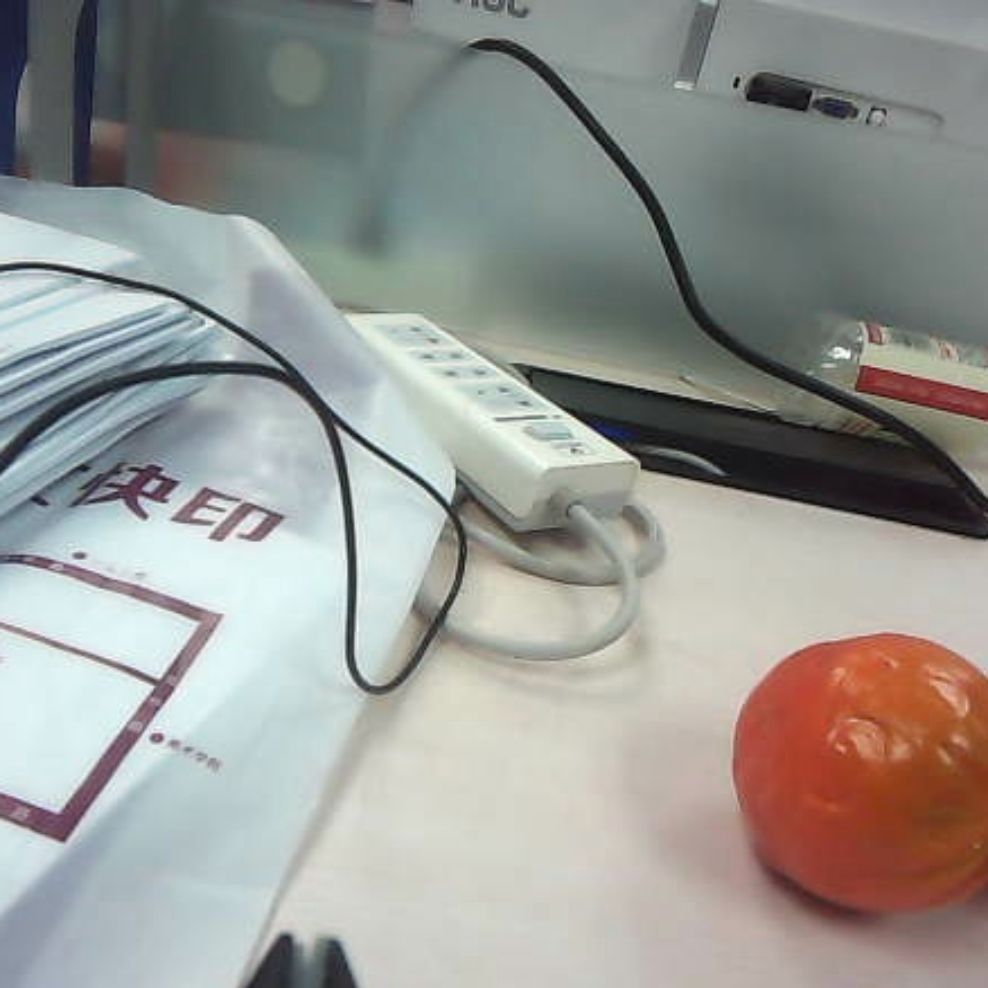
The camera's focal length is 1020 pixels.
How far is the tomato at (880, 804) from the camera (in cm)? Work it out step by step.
Real size ≈ 7.5 cm
Edges: (880, 634), (880, 910)
Size in the image = 910 - 634 = 276 px
Distance = focal length × real size / size in the image = 1020 × 7.5 / 276 = 27.7 cm
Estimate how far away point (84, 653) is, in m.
0.301
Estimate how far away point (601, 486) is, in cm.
43.8
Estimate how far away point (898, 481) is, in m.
0.547
